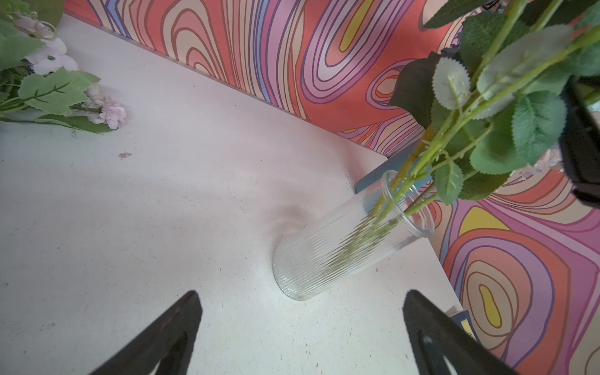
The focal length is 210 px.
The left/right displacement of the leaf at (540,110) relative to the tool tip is 14.4 centimeters to the right.
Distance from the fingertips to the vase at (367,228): 12.9 centimeters.
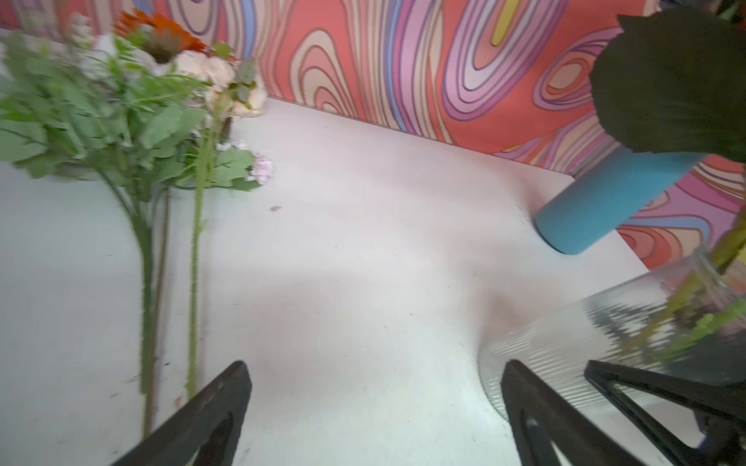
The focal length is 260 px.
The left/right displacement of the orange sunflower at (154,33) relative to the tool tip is 26.9 centimeters to the left.
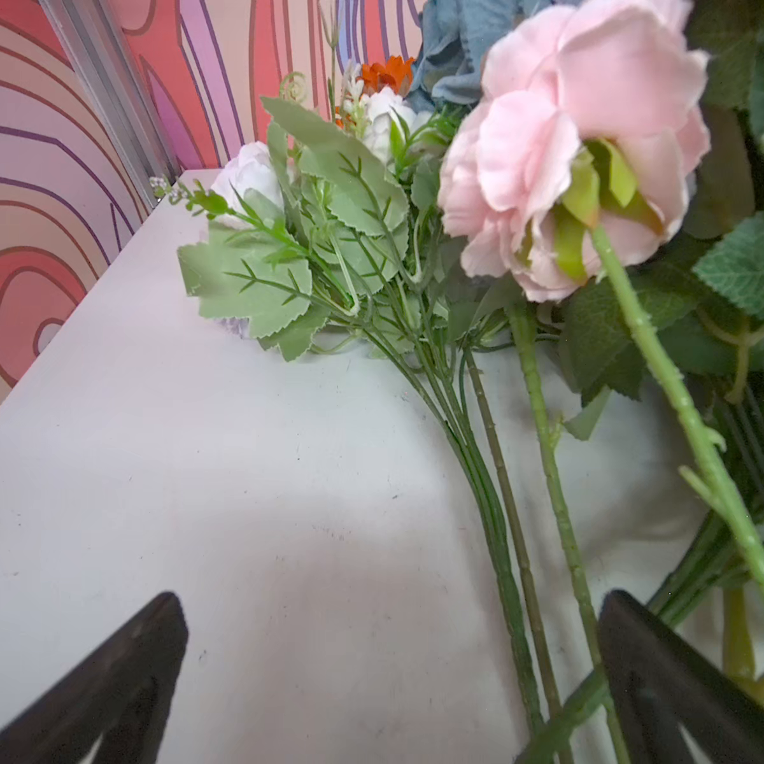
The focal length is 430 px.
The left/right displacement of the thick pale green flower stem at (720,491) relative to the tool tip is 7.5 centimeters to the right.
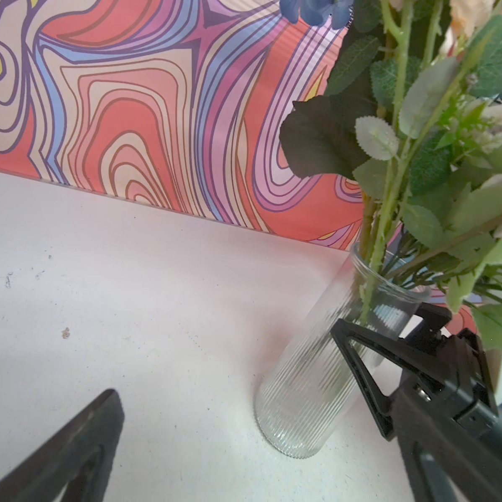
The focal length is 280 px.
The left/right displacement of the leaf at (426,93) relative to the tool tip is 9.8 centimeters to the right.
